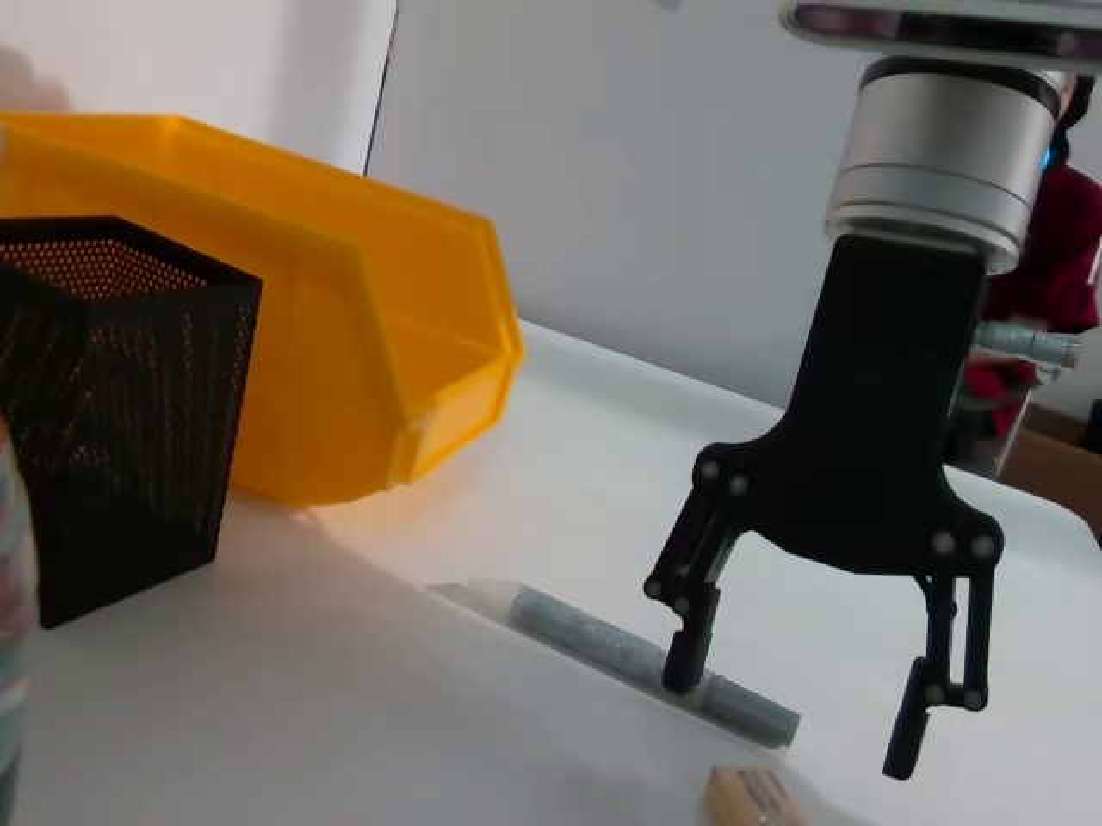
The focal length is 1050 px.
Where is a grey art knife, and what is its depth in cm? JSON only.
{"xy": [603, 646], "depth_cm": 38.9}
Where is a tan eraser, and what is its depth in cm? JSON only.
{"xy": [756, 795], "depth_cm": 31.9}
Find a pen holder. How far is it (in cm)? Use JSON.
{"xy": [104, 413], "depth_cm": 31.1}
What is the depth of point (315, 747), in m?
0.31
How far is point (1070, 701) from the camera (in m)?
0.46
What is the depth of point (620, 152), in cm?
80.1
